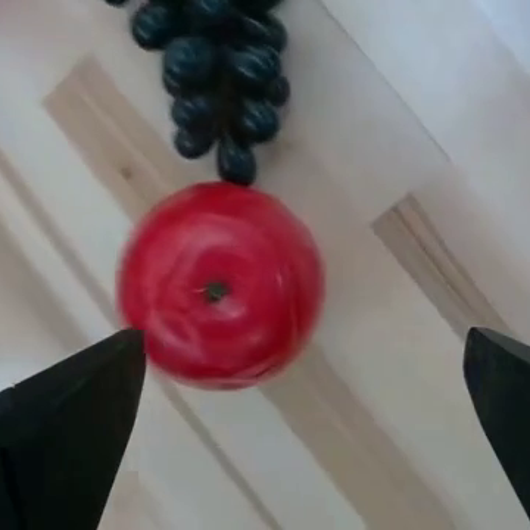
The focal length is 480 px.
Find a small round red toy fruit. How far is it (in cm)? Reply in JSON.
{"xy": [221, 273], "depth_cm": 14.4}
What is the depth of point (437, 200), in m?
0.20
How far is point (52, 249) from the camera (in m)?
0.24
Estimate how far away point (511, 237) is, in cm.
19.0
